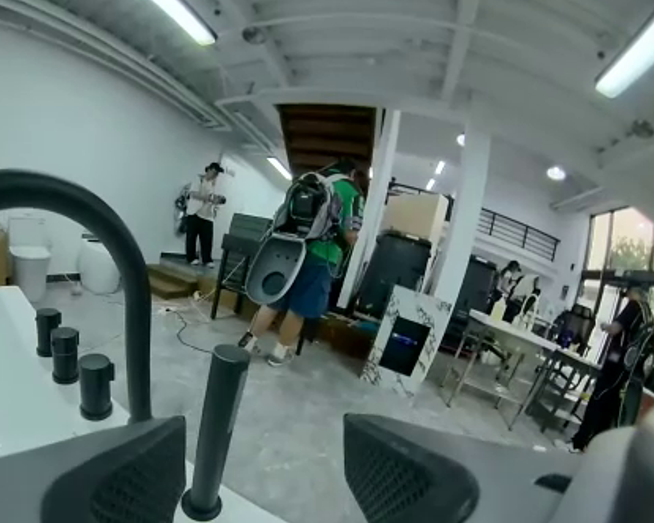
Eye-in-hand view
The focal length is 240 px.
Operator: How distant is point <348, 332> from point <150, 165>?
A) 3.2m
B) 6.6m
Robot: A
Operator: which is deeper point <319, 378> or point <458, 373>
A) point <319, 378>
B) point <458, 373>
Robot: B
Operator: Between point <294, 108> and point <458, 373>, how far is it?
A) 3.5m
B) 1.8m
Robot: A
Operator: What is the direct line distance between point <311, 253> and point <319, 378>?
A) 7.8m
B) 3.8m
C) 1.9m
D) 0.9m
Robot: D
